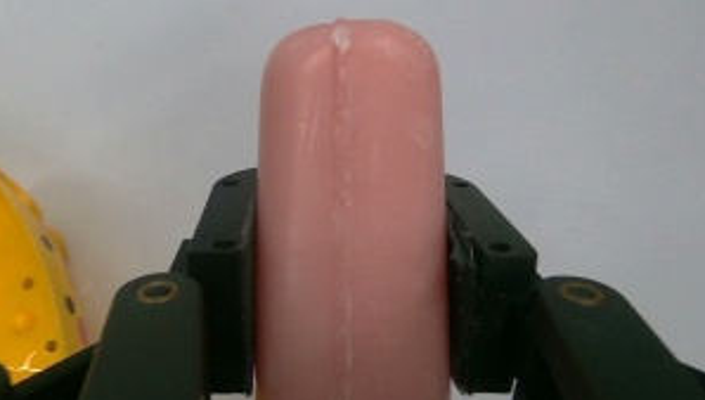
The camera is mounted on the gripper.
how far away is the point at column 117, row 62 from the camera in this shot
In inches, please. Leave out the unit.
8.7
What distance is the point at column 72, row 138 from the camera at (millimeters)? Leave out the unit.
208
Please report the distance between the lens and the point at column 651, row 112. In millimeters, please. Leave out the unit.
239
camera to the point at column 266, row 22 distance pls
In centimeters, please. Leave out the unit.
23.6
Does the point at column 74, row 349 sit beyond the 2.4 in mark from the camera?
Yep.
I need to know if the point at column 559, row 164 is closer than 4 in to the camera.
Nope.
